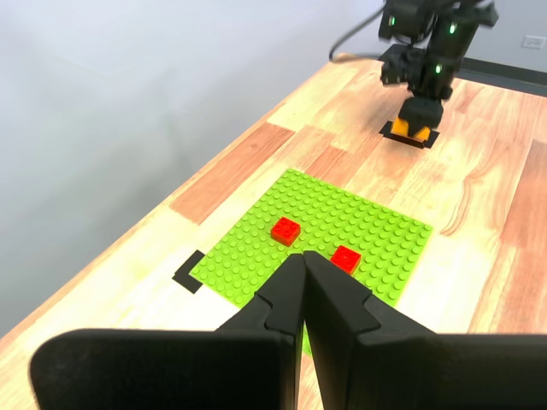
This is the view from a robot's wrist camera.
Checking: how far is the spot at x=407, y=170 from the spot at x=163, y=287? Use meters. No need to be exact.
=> 0.43 metres.
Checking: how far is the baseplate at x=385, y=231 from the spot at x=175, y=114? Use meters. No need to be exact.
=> 0.94 metres.
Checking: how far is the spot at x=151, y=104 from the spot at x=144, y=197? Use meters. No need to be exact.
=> 0.34 metres.
